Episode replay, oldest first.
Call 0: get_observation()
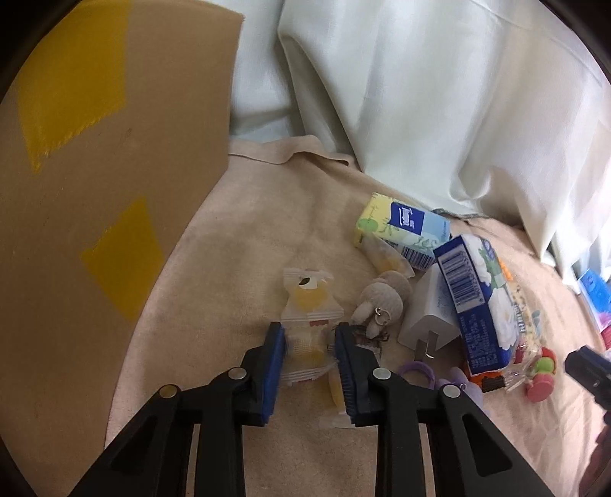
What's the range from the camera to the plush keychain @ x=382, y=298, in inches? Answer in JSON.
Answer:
{"estimate_in": 5.2}
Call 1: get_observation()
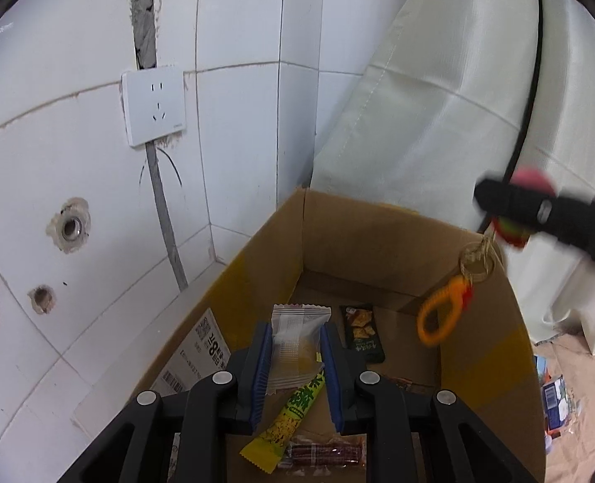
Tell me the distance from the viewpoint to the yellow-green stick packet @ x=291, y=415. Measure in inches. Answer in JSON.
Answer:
{"estimate_in": 8.2}
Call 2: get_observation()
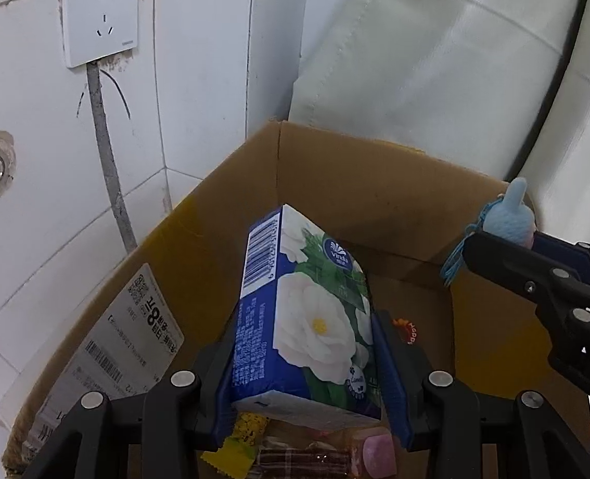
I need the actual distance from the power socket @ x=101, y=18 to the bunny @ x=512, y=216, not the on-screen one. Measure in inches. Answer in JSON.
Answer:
{"estimate_in": 13.4}
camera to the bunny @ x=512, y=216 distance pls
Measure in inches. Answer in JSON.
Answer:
{"estimate_in": 4.4}
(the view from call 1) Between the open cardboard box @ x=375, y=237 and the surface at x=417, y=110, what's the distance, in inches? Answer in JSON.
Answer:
{"estimate_in": 6.3}
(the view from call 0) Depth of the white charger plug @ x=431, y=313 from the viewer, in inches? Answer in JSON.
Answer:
{"estimate_in": 4.4}
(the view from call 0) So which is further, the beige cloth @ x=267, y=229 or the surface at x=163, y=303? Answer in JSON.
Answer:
{"estimate": "beige cloth @ x=267, y=229"}
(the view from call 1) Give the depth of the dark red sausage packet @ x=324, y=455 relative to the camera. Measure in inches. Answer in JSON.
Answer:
{"estimate_in": 7.2}
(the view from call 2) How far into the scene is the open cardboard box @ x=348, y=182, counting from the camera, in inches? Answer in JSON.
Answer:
{"estimate_in": 12.0}
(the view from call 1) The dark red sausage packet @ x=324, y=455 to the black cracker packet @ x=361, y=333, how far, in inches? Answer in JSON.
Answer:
{"estimate_in": 6.4}
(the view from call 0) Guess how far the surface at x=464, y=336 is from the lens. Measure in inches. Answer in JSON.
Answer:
{"estimate_in": 3.8}
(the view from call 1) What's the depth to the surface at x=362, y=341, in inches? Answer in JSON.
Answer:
{"estimate_in": 11.8}
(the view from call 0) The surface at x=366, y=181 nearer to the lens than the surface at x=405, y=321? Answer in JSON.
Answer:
{"estimate": false}
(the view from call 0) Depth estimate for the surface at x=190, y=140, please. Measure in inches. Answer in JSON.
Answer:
{"estimate_in": 4.9}
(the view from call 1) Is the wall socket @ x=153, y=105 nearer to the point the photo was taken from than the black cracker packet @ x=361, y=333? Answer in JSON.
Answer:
{"estimate": true}
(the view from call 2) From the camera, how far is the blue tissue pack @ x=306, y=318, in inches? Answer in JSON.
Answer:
{"estimate_in": 3.6}
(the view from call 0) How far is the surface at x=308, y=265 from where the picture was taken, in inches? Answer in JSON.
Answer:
{"estimate_in": 6.2}
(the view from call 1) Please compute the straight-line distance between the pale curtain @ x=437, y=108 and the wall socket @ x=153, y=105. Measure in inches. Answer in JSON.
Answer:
{"estimate_in": 11.6}
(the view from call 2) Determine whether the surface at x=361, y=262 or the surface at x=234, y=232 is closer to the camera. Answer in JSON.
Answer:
{"estimate": "surface at x=234, y=232"}
